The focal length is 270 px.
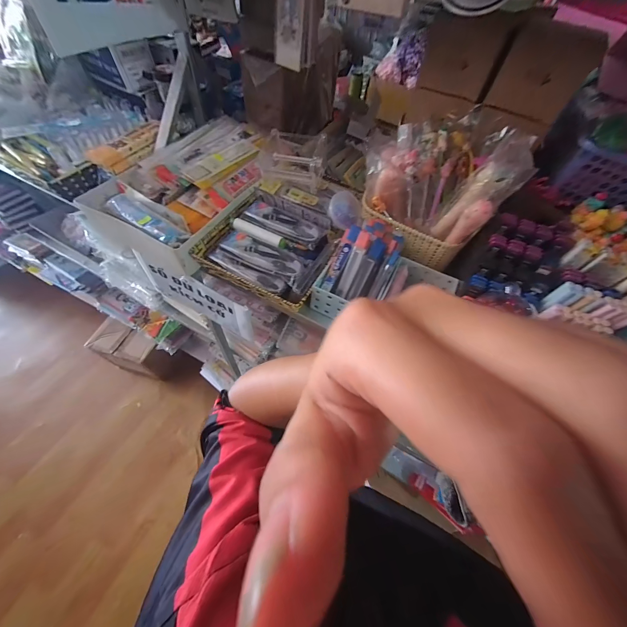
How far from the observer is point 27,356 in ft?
4.716

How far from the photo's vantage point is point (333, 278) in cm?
42.6

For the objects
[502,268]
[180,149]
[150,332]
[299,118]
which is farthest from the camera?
[150,332]

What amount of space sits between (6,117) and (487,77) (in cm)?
86.4

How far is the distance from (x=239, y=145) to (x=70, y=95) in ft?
1.398

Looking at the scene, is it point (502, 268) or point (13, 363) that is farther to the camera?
point (13, 363)

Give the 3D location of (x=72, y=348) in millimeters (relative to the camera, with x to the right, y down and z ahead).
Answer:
(-1405, 203, 1559)

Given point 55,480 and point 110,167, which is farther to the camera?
point 55,480

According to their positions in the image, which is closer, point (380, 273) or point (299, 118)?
point (380, 273)

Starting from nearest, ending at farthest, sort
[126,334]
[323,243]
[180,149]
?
1. [323,243]
2. [180,149]
3. [126,334]

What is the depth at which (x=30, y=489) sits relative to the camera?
3.853ft

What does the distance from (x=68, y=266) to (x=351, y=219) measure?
1378 mm

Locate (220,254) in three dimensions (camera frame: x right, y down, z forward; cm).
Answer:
(-15.4, -9.8, 44.1)

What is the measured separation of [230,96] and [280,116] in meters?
0.126

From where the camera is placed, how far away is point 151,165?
0.503 meters

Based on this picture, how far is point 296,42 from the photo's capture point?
1.323 ft

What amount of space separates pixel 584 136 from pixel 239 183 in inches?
21.16

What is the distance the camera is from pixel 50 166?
0.526 m

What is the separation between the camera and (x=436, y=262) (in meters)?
0.461

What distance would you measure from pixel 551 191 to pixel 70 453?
6.510 ft

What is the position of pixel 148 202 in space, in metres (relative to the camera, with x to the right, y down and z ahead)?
(-0.288, -0.194, 0.466)

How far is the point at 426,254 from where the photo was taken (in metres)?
0.456

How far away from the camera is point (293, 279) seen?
0.414m
